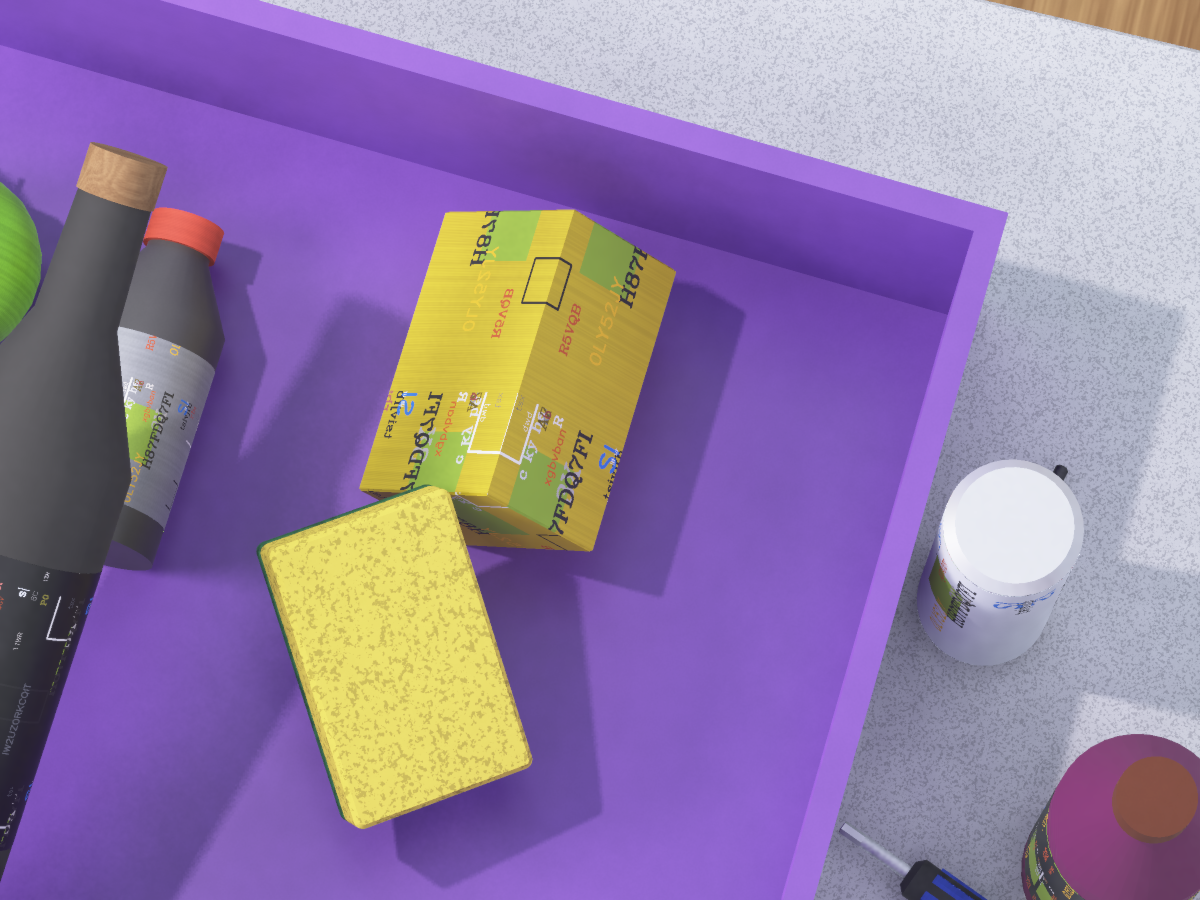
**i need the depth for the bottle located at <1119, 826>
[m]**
Somewhere near 1.86 m.

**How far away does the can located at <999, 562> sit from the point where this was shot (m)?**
Roughly 1.89 m from the viewpoint.

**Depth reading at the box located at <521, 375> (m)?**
Around 1.94 m.

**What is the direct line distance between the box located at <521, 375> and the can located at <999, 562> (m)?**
~0.20 m

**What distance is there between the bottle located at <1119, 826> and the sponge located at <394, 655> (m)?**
My estimate is 0.29 m.

